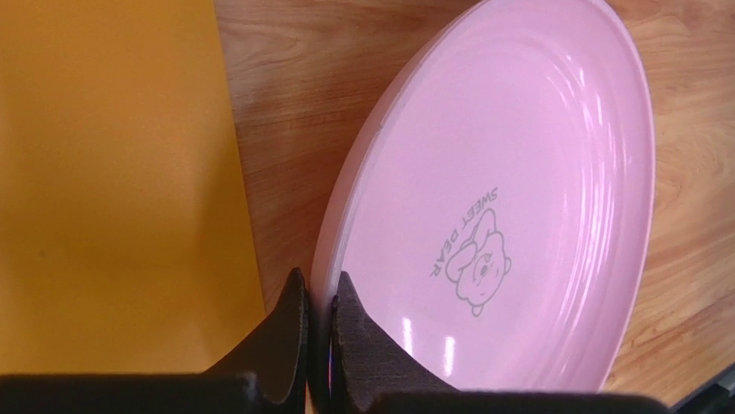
Locate the round pink plate and estimate the distance from the camera (inches). Write 'none' for anything that's not in the picture. (508, 205), 8.1 inches
